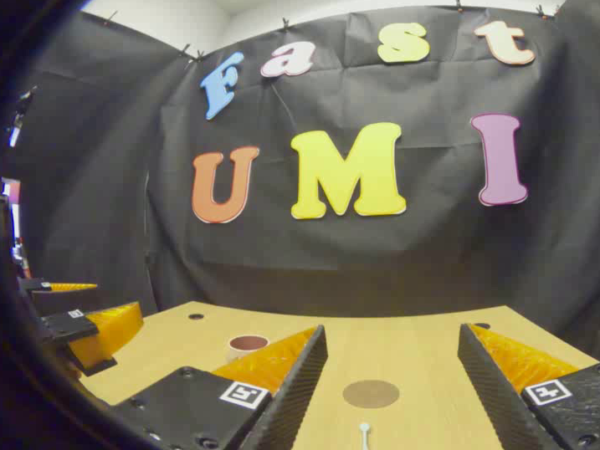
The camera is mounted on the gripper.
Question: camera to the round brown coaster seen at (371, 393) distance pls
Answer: Approximately 0.377 metres.

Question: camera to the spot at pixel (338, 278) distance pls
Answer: Approximately 0.798 metres.

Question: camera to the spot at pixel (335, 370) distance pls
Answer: Approximately 0.477 metres.

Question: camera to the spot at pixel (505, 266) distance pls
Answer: Approximately 0.599 metres.

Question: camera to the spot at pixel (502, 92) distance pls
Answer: Approximately 0.585 metres.

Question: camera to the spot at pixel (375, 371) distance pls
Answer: Approximately 0.451 metres.

